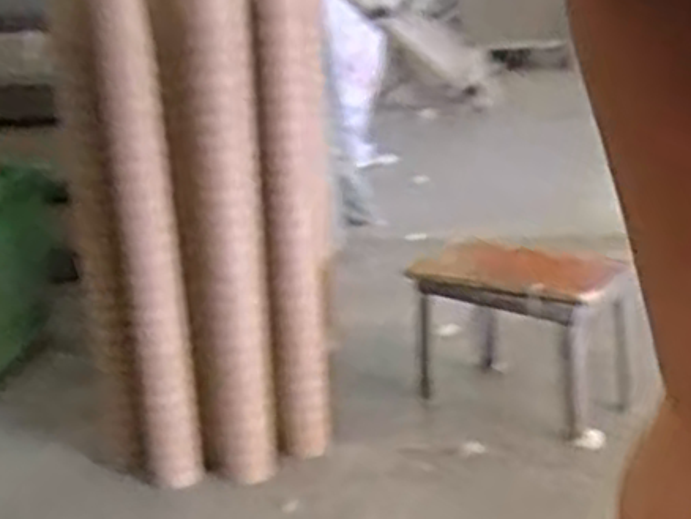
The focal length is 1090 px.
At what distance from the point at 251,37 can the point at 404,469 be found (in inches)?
26.11

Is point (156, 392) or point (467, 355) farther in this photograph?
point (467, 355)

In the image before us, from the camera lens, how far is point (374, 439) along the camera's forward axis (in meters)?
1.714

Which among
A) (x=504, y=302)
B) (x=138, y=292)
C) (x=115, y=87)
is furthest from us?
(x=504, y=302)

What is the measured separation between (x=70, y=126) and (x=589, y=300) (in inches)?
30.22

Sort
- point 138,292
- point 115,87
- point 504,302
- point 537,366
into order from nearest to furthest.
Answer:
point 115,87
point 138,292
point 504,302
point 537,366

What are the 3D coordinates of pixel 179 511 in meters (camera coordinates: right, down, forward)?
(-0.240, 0.365, 1.580)

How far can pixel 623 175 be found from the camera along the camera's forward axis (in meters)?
0.452

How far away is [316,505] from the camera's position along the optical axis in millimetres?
1485

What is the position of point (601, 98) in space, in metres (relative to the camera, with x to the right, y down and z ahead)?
(0.107, -0.067, 0.452)

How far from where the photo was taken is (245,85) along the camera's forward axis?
1.476 meters

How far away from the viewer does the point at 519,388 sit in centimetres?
190.4

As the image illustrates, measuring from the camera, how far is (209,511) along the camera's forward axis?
1536mm

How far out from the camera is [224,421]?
1625 millimetres

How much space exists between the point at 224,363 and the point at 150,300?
0.144m

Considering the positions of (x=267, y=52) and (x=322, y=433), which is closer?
(x=267, y=52)

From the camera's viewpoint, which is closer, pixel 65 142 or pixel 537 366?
pixel 65 142

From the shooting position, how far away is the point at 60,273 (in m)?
2.126

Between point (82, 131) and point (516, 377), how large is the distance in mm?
868

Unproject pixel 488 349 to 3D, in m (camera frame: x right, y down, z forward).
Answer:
(0.252, 0.159, 1.913)

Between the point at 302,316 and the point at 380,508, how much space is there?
0.995 feet

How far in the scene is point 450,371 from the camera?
1859 mm

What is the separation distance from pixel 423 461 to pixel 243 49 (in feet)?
2.073
